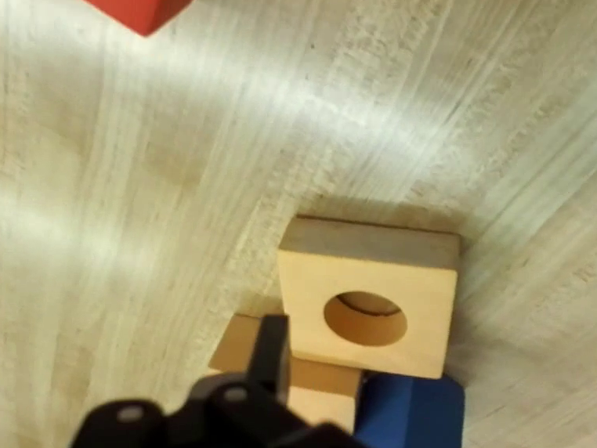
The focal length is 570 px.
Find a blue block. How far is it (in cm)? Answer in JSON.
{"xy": [410, 413], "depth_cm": 27.8}
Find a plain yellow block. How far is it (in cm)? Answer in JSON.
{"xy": [368, 274], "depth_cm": 23.7}
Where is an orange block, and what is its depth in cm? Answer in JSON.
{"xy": [323, 392], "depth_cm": 27.9}
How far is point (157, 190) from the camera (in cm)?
26.6
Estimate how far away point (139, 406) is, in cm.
10.7
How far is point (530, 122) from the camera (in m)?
0.203
